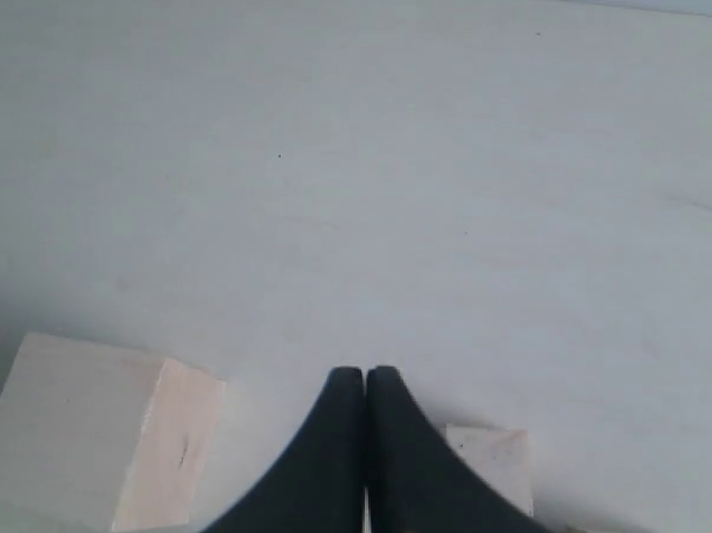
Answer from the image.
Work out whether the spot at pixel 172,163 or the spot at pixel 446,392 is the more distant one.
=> The more distant is the spot at pixel 172,163.
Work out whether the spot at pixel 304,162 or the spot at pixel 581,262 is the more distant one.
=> The more distant is the spot at pixel 304,162.
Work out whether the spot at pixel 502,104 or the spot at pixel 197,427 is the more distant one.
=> The more distant is the spot at pixel 502,104.
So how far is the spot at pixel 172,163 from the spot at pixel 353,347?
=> It comes to 19.3 cm.
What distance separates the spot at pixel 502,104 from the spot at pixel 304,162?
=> Somewhere around 14.0 cm.
